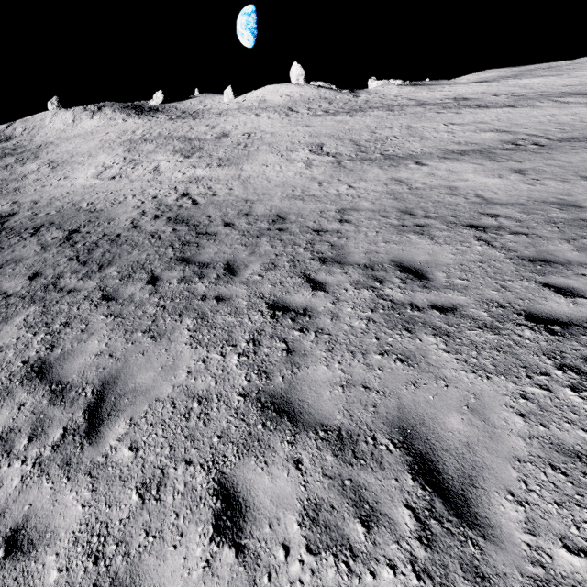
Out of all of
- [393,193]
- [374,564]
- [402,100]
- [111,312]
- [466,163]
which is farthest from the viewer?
[402,100]

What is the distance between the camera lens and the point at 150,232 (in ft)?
35.4

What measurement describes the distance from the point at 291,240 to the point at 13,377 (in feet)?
21.2

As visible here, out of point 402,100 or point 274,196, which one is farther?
point 402,100

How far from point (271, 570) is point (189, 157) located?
27422 millimetres

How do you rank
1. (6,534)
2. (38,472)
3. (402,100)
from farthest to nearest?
(402,100)
(38,472)
(6,534)

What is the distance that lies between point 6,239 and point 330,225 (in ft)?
43.9

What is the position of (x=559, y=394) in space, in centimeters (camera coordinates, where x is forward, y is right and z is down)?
(324, 294, 112)

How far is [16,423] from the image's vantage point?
396 cm

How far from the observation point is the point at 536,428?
296 cm

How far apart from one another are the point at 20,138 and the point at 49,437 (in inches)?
2472

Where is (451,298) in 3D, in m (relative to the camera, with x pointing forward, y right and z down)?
(5.04, 2.72, 0.09)

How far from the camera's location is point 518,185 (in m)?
10.0

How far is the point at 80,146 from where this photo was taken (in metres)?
36.4

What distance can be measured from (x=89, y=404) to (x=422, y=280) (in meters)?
5.83

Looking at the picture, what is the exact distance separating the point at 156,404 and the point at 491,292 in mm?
5547

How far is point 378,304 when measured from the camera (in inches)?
204

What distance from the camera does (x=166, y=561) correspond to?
2467 mm

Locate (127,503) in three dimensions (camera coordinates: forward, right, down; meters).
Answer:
(2.90, -1.63, 2.07)

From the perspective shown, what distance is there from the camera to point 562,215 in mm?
7566

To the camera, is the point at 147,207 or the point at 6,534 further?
the point at 147,207

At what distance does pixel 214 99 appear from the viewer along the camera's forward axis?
60344 mm

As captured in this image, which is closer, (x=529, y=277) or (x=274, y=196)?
(x=529, y=277)
